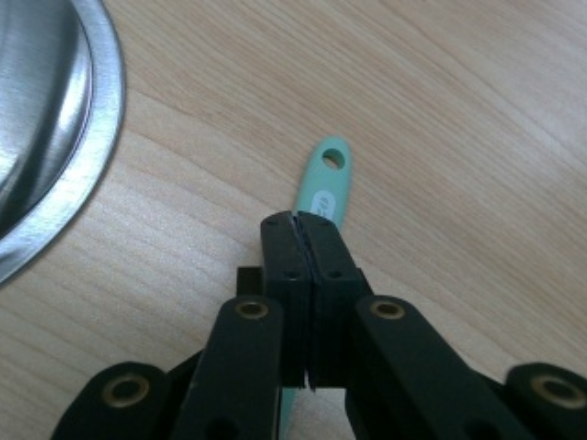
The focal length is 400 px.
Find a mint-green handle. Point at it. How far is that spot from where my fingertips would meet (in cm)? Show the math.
Where the fingertips would meet: pixel (290, 250), depth: about 11.2 cm
Mint-green handle: pixel (323, 189), depth: about 11.4 cm
Forward = object depth - fingertip depth = 11.4 - 11.2 = 0.2 cm
Right of the fingertips: about 1.0 cm
Down from the fingertips: about -1.7 cm
Straight-line distance = sqrt(forward^2 + right^2 + down^2) = sqrt(0.2^2 + 1.0^2 + (-1.7)^2) = 2.0 cm
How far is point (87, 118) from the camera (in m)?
0.12
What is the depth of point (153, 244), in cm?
11.5
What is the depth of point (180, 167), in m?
0.12
